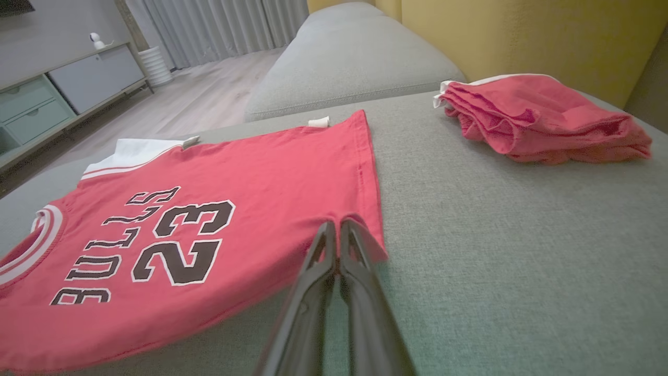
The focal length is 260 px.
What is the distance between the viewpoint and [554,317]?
0.149 meters

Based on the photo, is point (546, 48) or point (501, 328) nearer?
point (501, 328)

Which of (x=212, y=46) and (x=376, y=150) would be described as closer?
(x=376, y=150)

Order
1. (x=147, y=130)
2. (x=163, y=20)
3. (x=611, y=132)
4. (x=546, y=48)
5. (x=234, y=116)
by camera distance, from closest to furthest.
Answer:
(x=611, y=132)
(x=546, y=48)
(x=234, y=116)
(x=147, y=130)
(x=163, y=20)

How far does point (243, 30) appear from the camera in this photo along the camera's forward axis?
319.6 cm

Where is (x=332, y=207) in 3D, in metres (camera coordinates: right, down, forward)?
(-0.002, -0.001, 0.224)

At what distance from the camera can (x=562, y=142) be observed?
0.676 ft

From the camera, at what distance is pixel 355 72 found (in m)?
0.612

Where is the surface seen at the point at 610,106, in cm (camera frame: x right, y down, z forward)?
(39.0, -14.4, 34.1)

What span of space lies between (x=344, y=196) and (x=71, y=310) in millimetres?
243

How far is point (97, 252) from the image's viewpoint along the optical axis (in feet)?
0.792

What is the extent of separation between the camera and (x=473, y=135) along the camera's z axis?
25.4 centimetres

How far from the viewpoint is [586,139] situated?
0.204 meters

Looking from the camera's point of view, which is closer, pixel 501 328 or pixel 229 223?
pixel 501 328

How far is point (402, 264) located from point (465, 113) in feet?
0.572

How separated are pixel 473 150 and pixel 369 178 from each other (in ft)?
0.376

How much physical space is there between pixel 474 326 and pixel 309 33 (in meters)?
1.432

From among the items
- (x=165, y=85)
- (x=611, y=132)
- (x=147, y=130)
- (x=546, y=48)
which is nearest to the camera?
(x=611, y=132)

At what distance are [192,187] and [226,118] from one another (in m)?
1.515

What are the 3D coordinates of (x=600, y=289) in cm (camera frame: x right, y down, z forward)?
(16.7, 5.1, 15.3)

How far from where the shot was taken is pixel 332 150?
29.5 centimetres

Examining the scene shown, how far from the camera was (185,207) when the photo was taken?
267 millimetres

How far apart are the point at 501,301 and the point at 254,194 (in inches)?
8.87
